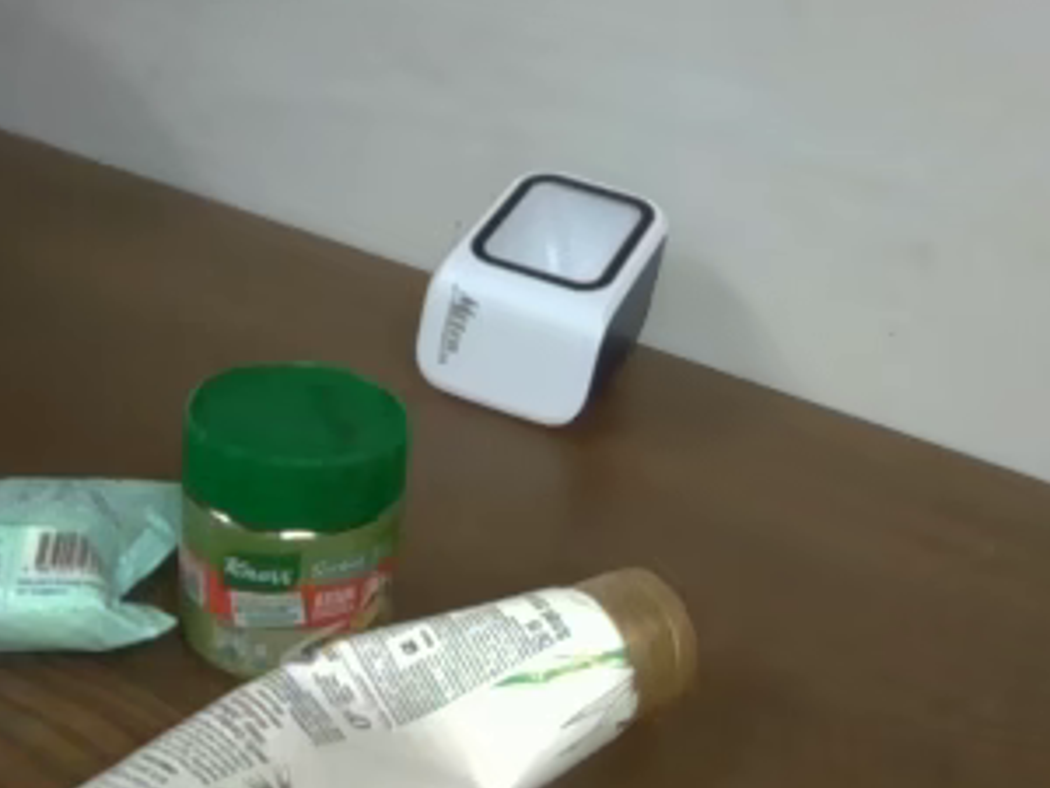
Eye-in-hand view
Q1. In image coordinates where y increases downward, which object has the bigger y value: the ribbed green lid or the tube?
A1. the tube

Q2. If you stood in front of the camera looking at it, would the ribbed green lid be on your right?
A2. yes

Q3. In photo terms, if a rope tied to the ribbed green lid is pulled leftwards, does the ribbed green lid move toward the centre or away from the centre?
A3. away from the centre

